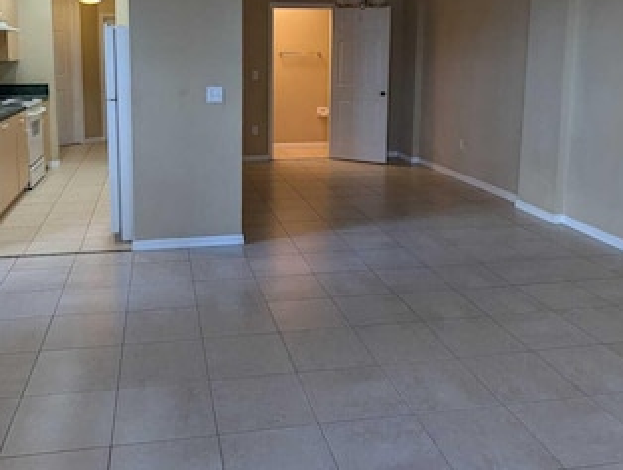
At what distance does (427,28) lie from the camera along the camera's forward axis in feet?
24.1

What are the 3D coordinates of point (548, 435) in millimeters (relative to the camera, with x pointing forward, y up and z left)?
(2527, -743, -900)

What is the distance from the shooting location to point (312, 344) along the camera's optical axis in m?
3.15

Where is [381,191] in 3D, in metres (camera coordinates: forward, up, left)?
(6.41, 0.50, -0.73)

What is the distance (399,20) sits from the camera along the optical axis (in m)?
7.82

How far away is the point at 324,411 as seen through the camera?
261cm

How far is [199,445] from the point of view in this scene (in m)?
2.37

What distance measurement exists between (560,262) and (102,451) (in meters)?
3.31

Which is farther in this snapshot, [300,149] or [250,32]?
[300,149]

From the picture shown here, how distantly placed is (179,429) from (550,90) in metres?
4.24

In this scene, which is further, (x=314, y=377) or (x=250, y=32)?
(x=250, y=32)

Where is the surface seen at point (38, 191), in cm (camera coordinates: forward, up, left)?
(605, 47, 285)

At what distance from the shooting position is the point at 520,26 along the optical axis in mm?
5629

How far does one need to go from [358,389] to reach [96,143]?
24.3 ft

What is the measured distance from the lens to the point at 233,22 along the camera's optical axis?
4043 mm

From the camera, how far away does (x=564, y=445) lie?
248cm

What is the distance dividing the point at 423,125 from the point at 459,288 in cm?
430

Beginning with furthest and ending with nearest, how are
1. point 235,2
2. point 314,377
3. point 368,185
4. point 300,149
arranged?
point 300,149 → point 368,185 → point 235,2 → point 314,377

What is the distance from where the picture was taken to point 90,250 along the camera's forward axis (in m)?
4.36

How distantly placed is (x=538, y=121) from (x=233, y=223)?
2.90m

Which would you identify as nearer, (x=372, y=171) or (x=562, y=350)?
(x=562, y=350)

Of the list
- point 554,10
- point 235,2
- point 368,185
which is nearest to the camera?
point 235,2

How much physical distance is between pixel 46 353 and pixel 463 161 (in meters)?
5.20
